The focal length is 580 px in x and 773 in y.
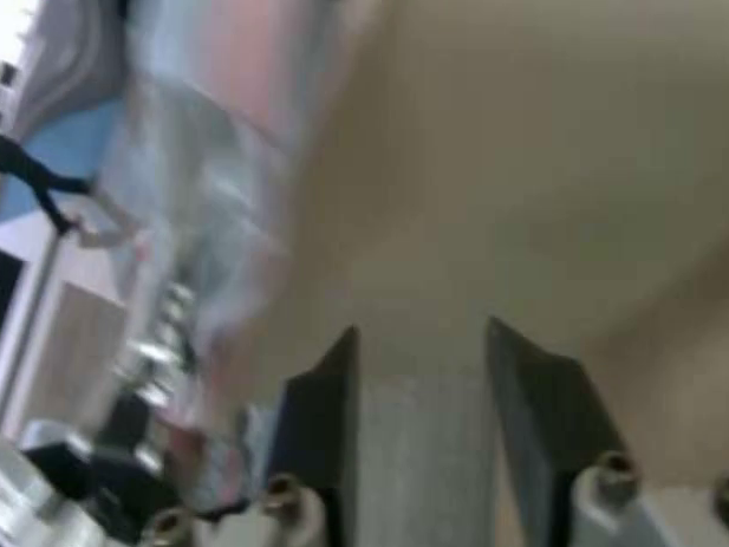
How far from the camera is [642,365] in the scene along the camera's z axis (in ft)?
1.89

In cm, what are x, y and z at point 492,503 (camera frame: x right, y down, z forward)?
(15.1, 20.5, 66.8)

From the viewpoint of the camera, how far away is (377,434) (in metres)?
0.86

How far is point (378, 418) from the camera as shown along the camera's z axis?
0.86 meters

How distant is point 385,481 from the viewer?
811mm

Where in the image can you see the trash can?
[584, 119]

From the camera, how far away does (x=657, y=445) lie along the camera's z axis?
542 mm

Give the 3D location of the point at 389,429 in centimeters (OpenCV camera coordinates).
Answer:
(3.6, 17.3, 84.0)

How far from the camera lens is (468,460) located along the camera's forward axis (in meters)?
0.72

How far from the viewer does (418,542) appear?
28.65 inches

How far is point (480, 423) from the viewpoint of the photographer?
2.368 ft
